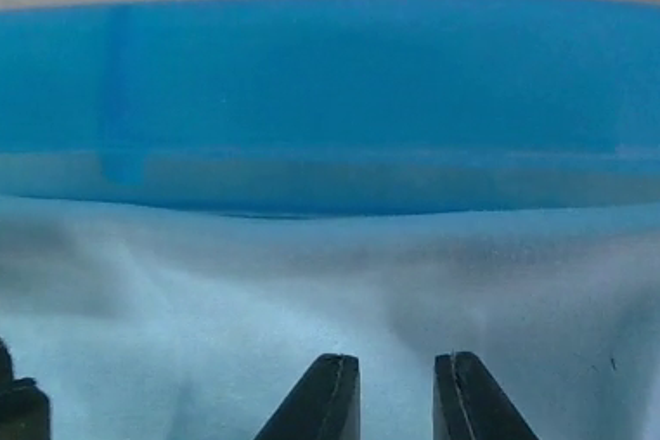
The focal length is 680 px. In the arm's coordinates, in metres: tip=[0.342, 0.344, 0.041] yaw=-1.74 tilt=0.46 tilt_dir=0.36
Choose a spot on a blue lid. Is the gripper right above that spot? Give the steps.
Blue lid: pixel (345, 104)
Spot straight below the gripper: (408, 373)
Error right in the picture ≈ 0.007 m (measured in the arm's xy plane; from this camera angle, the point appears left of the landing spot)
Error up in the picture ≈ 0.040 m
Picture right, in the arm's axes = (cos(yaw), sin(yaw)) = (cos(-1.74), sin(-1.74)) = (-0.168, -0.986)
Picture up, in the arm's axes = (-sin(yaw), cos(yaw)) = (0.986, -0.168)
Move = error right × picture right + error up × picture up = 0.007 × (-0.168, -0.986) + 0.040 × (0.986, -0.168) = (0.038, -0.014) m
Target = tip + move = (0.342, 0.344) + (0.038, -0.014) = (0.380, 0.330) m
Length of the move = √(0.038² + (-0.014)²) = 0.040 m
Lined up (within 0.02 m)? 0.040 ≥ 0.02, so no
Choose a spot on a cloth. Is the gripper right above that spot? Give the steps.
Cloth: pixel (168, 326)
Spot straight below the gripper: (408, 373)
Error right in the picture ≈ -0.047 m
Error up in the picture ≈ 0.001 m
Picture right, in the arm's axes = (cos(yaw), sin(yaw)) = (cos(-1.74), sin(-1.74)) = (-0.168, -0.986)
Picture up, in the arm's axes = (-sin(yaw), cos(yaw)) = (0.986, -0.168)
Move = error right × picture right + error up × picture up = -0.047 × (-0.168, -0.986) + 0.001 × (0.986, -0.168) = (0.009, 0.046) m
Target = tip + move = (0.342, 0.344) + (0.009, 0.046) = (0.351, 0.390) m
Length of the move = √(0.009² + 0.046²) = 0.047 m
Lined up (within 0.02 m)? 0.047 ≥ 0.02, so no
